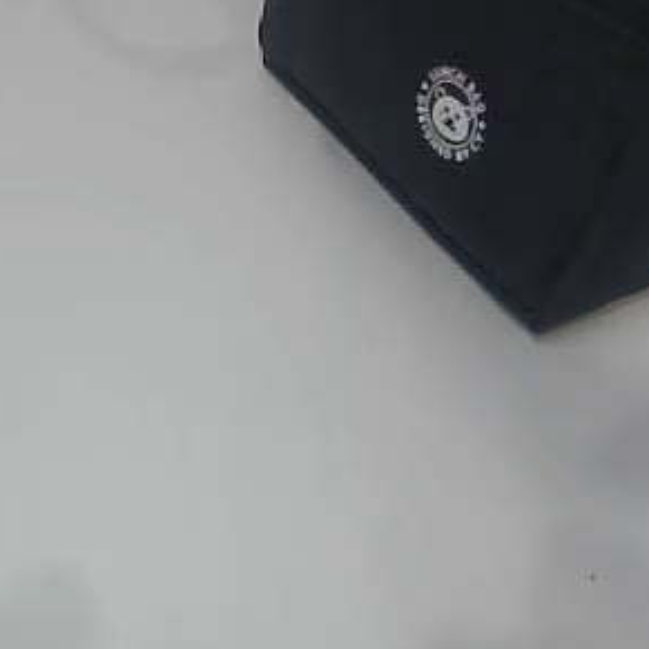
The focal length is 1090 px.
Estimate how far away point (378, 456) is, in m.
0.38
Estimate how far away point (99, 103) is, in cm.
48.1
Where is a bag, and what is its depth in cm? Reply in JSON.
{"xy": [576, 119], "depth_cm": 35.5}
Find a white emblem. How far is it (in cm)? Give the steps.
Position in the image: (447, 101)
Opposite edges: (431, 72), (472, 154)
Size in the image = √((472 − 431)² + (154 − 72)²) = 92 px
Physical size ≈ 3.2 cm
Distance from the camera = focal length × physical size ÷ size in the image = 1090 × 3.2 ÷ 92 = 37.9 cm
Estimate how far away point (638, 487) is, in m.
0.38
